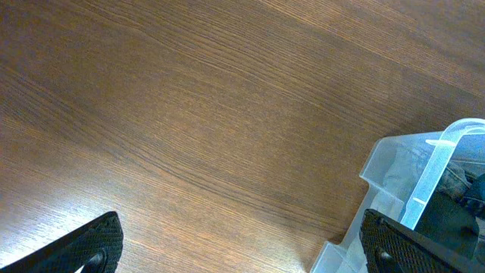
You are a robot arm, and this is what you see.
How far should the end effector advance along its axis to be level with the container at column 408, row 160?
approx. 0.173 m

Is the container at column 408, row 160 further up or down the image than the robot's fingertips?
up

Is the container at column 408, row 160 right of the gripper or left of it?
right

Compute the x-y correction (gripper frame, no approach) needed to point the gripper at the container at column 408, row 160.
right: 0.192 m / down: 0.077 m

